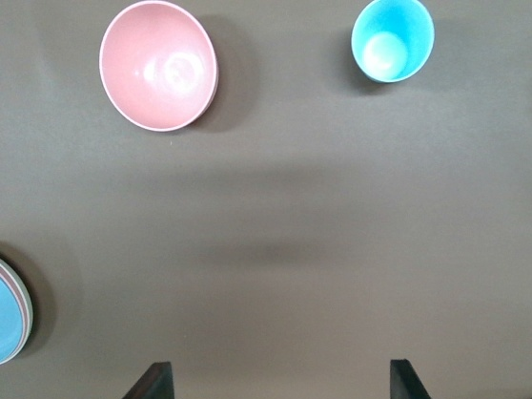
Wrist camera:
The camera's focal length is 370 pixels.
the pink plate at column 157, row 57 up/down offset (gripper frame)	23 cm up
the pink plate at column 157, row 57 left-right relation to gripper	Left
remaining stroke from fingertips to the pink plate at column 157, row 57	31 cm
